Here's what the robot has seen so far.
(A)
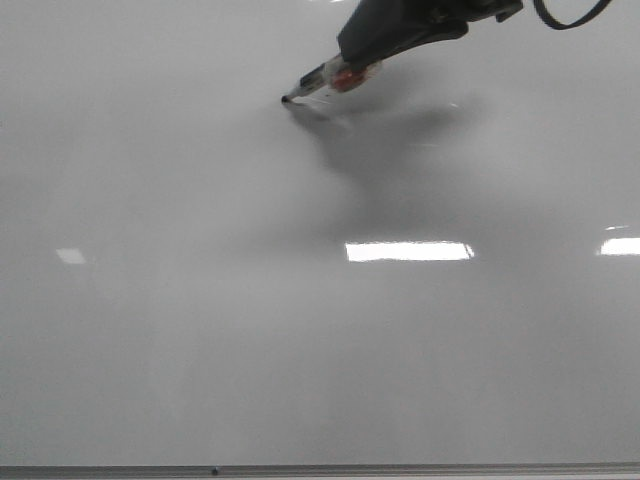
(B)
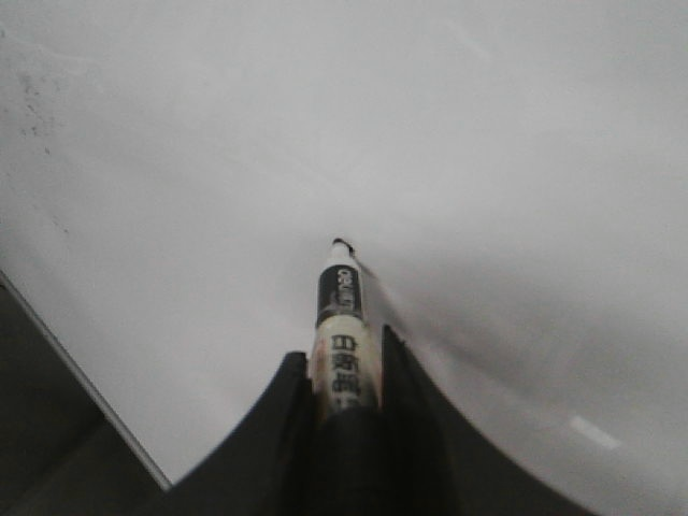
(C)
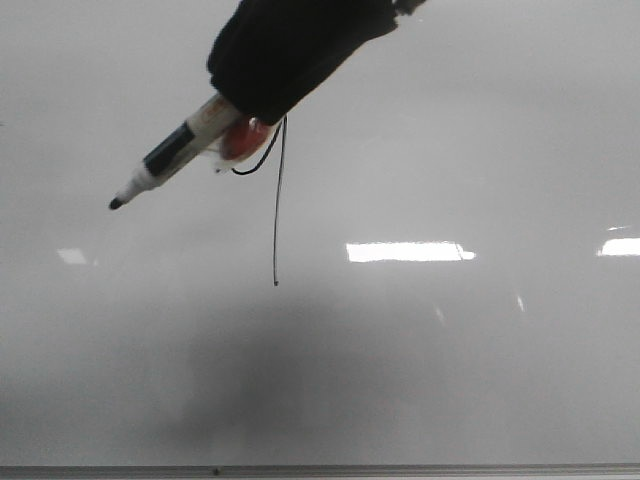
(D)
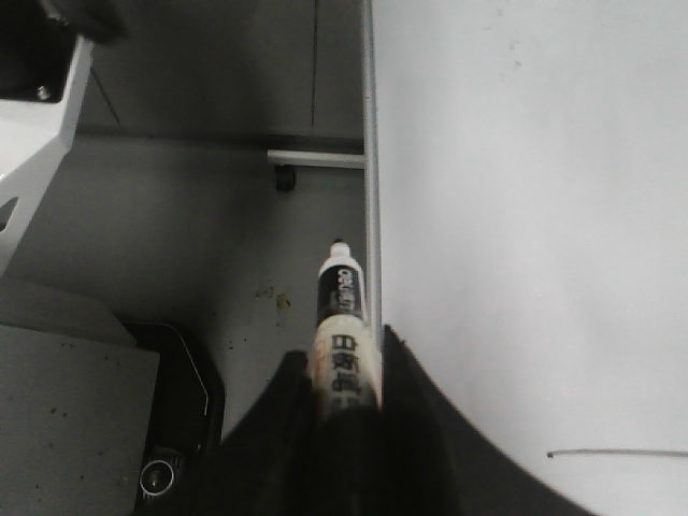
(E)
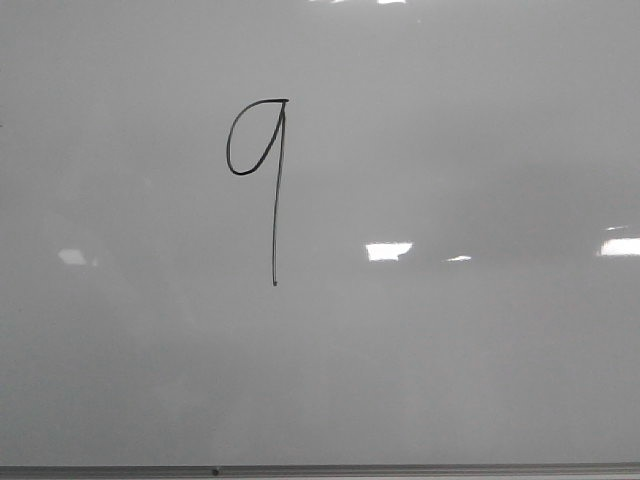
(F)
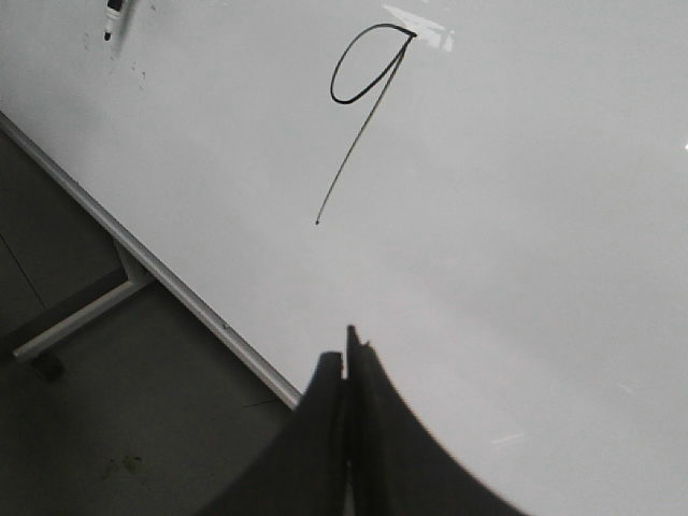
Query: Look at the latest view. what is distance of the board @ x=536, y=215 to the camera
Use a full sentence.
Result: Measured from the camera, the board @ x=536, y=215 is 0.327 metres away.
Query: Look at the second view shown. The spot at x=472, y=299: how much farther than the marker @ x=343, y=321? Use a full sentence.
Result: Along the optical axis, the spot at x=472, y=299 is offset behind the marker @ x=343, y=321 by 0.026 metres.
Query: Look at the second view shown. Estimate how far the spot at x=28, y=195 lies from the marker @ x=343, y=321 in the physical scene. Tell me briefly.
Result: Straight-line distance, the marker @ x=343, y=321 to the spot at x=28, y=195: 0.377 metres.
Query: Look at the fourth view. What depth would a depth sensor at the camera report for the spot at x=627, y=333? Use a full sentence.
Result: In camera coordinates, the spot at x=627, y=333 has a depth of 0.268 metres.
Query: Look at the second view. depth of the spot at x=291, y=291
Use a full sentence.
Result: The spot at x=291, y=291 appears at a camera distance of 0.233 metres.
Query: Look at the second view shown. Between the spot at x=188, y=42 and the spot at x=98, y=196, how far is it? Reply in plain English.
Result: Straight-line distance, the spot at x=98, y=196 to the spot at x=188, y=42: 0.154 metres.
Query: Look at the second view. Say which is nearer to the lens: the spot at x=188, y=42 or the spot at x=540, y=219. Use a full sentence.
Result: Of the spot at x=188, y=42 and the spot at x=540, y=219, the shallower in depth is the spot at x=540, y=219.
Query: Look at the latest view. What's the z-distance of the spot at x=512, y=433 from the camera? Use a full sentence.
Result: The range from the camera to the spot at x=512, y=433 is 0.347 metres.
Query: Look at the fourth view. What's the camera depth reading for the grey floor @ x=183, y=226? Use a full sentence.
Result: From where the picture was taken, the grey floor @ x=183, y=226 is about 1.202 metres away.
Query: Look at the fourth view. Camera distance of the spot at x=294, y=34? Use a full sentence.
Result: The depth at the spot at x=294, y=34 is 0.915 metres.
